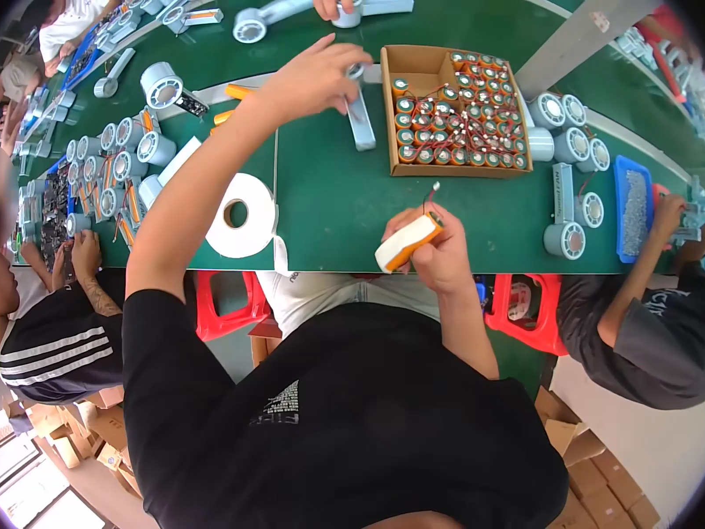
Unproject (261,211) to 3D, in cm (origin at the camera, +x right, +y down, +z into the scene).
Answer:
(-13.3, -7.8, 37.8)

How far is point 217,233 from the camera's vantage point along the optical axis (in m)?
0.383

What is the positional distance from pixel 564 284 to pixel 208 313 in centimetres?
108.6

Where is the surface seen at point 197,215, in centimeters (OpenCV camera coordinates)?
(-16.3, -5.3, 25.1)

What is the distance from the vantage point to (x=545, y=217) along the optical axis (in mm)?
364

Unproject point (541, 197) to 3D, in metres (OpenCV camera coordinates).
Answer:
(0.309, -0.110, 0.356)

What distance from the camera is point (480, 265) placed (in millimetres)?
395

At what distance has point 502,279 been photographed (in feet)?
3.199

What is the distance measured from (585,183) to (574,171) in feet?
0.318

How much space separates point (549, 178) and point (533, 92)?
0.146 meters

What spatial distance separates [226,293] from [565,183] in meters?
1.361

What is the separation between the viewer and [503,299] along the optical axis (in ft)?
3.127

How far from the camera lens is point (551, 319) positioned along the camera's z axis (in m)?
0.672

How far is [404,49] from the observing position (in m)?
0.287

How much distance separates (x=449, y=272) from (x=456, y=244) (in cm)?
3.3

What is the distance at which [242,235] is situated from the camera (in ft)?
1.268

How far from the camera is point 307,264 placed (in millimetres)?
401
